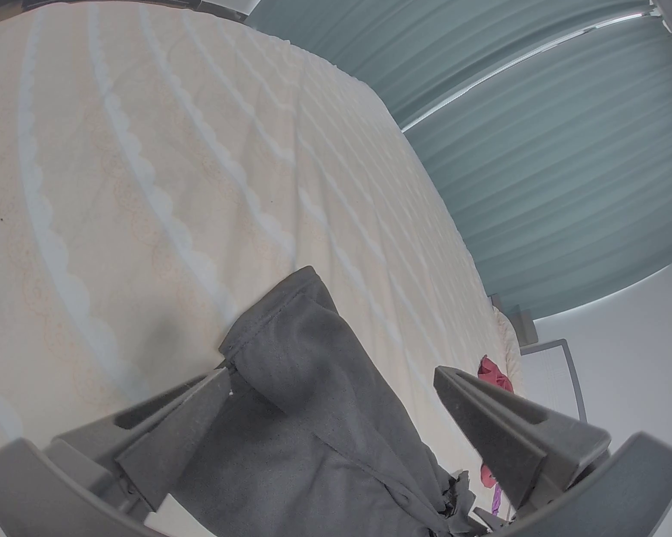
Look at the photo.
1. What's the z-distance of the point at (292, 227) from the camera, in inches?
~8.3 inches
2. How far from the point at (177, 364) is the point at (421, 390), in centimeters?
~31.8 centimeters
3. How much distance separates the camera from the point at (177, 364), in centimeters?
~10.8 centimeters
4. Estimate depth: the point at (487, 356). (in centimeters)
~75.5 centimeters
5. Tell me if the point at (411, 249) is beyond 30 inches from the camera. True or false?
False
